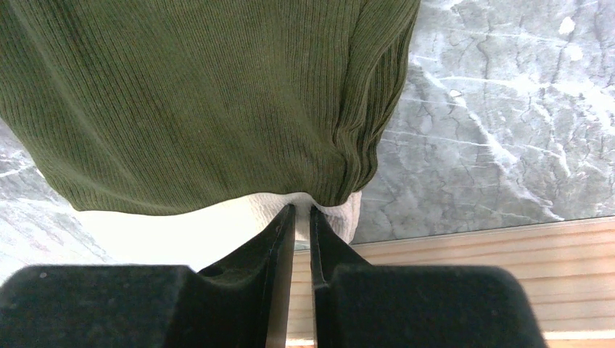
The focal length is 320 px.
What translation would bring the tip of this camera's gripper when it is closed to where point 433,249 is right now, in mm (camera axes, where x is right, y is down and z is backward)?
(65, 19, -6)

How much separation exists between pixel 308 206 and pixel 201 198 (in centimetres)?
4.9

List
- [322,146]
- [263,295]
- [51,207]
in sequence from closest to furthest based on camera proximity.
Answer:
[263,295] → [322,146] → [51,207]

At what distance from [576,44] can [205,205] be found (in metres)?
0.153

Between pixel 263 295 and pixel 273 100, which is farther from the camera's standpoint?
pixel 273 100

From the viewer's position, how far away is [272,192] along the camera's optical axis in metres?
0.143

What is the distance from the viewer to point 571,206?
13.9 cm

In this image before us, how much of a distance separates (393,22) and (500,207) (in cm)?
9.9

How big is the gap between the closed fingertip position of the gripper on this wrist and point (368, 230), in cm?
3.7

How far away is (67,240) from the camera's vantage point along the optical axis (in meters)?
0.193

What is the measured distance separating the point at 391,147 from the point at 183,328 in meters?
0.108

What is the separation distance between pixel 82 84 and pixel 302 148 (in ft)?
0.273

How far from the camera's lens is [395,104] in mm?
114

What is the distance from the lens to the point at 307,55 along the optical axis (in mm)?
107

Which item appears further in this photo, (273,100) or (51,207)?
(51,207)

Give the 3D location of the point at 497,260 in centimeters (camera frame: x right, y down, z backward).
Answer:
(8.3, 4.0, -14.0)

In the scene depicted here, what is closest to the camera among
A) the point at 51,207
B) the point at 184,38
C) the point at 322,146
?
the point at 184,38

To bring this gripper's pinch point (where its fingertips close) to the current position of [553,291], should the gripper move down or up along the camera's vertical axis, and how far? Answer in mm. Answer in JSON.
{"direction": "down", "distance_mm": 28}

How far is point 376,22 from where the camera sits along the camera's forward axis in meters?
0.098

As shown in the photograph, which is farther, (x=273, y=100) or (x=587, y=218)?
(x=587, y=218)

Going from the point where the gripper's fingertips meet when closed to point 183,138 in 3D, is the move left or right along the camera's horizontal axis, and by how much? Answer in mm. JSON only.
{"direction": "left", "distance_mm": 46}

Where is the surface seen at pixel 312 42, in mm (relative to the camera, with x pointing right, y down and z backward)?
(0, -43, -104)

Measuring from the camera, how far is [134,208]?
149mm

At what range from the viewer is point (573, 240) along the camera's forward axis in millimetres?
137

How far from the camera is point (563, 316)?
116 millimetres

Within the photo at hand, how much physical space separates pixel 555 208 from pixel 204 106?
15.8 centimetres

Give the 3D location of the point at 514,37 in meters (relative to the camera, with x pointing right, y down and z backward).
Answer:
(0.063, -0.043, -0.098)
